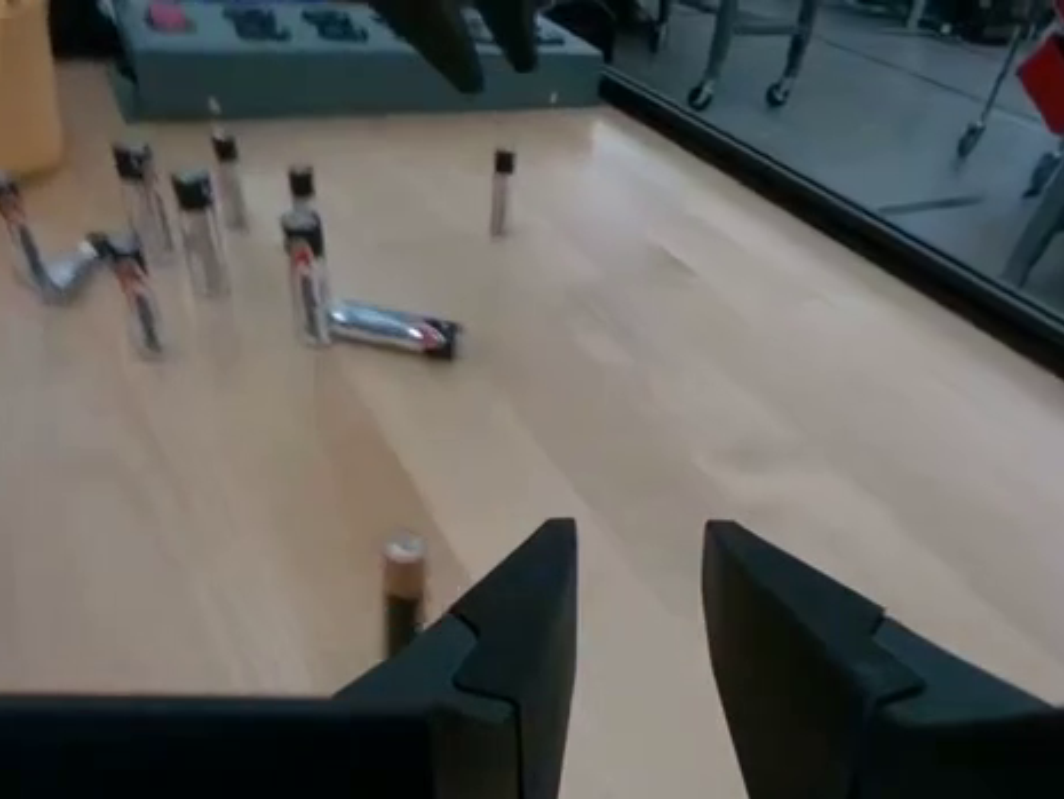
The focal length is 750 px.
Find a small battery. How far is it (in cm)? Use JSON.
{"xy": [303, 230], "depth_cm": 25.9}
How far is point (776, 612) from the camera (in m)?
0.08
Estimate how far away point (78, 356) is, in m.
0.26
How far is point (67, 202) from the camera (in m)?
0.35
